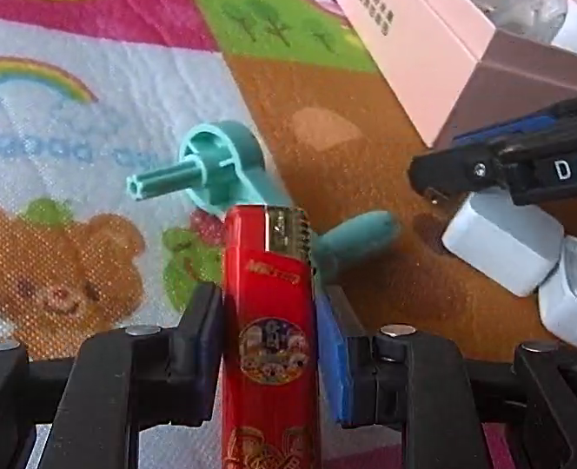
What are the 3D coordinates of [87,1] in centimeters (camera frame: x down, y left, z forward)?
(-11.2, 9.9, 29.3)

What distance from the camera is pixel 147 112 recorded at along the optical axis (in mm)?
248

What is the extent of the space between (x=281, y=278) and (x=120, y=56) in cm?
16.8

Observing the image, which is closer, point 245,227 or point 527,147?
point 245,227

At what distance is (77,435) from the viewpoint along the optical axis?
73mm

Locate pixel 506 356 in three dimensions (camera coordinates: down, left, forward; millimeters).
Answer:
(45, -78, 223)

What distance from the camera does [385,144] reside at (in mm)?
295

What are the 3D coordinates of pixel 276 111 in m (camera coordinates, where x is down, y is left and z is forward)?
(-0.054, 0.005, 0.282)

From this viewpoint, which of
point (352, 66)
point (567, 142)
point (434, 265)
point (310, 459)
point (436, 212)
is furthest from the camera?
point (352, 66)

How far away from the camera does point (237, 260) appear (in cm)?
14.7

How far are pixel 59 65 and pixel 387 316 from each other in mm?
159

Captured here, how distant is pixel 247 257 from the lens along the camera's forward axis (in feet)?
0.482

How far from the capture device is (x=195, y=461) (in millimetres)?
149

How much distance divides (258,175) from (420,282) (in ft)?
0.242

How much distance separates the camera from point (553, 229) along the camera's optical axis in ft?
0.794

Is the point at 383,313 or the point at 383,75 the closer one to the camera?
the point at 383,313

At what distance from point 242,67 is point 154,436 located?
0.195 meters

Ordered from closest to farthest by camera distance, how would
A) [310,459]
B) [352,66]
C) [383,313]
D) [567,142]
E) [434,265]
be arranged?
1. [310,459]
2. [567,142]
3. [383,313]
4. [434,265]
5. [352,66]

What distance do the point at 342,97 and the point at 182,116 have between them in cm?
9.2

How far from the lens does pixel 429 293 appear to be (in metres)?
0.233

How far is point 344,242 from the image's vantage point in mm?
215

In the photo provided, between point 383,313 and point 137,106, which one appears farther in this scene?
point 137,106
